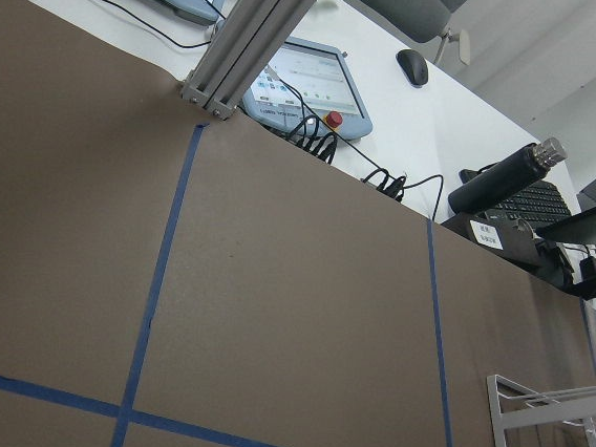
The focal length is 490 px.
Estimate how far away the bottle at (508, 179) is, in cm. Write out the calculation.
True size ≈ 6.7 cm
Edge pixels: (498, 162), (515, 192)
Size in the image = √((515 - 498)² + (192 - 162)²) = 34 px
Distance from the camera = focal length × true size / size in the image = 490 × 6.7 / 34 = 96.6 cm
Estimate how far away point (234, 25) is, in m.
0.510
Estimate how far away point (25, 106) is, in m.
0.482
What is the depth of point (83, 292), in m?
0.431
